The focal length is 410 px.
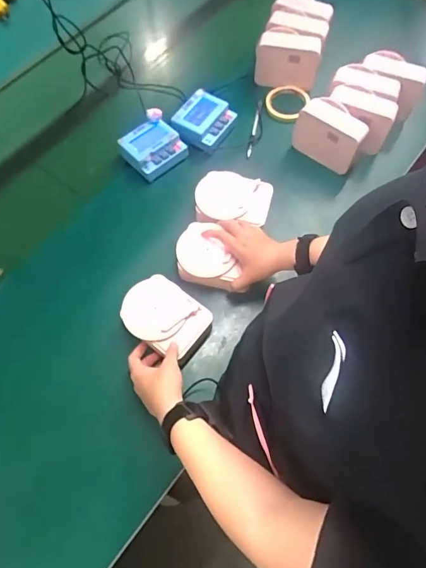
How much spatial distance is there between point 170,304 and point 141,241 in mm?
205

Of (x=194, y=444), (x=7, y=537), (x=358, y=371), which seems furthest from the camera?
(x=7, y=537)

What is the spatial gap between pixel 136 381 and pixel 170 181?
0.409m

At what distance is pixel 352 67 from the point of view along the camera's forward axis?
30.59 inches

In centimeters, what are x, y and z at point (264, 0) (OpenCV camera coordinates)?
(14.4, -78.7, 111.6)

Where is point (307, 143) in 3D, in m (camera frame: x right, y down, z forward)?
(0.184, -0.277, 0.795)

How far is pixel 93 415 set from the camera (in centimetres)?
62.5

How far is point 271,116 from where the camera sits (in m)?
0.854

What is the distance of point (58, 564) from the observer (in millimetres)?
551

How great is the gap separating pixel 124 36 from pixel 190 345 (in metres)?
0.838

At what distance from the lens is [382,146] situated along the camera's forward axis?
0.806 metres

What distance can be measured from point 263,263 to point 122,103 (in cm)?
56.3

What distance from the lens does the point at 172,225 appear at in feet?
2.675

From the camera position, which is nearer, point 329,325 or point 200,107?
point 329,325

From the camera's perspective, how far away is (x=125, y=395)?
645mm

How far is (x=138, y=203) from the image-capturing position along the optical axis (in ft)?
2.578

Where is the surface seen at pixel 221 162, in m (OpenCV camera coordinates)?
(0.018, -0.248, 0.817)

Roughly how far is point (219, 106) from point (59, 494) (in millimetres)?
742

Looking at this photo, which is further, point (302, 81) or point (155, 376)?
point (302, 81)

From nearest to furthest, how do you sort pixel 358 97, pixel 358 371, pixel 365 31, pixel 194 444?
1. pixel 358 371
2. pixel 194 444
3. pixel 358 97
4. pixel 365 31

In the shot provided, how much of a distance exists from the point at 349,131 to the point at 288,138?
13.6 centimetres

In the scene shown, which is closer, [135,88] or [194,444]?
[194,444]

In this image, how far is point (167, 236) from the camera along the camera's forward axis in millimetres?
813
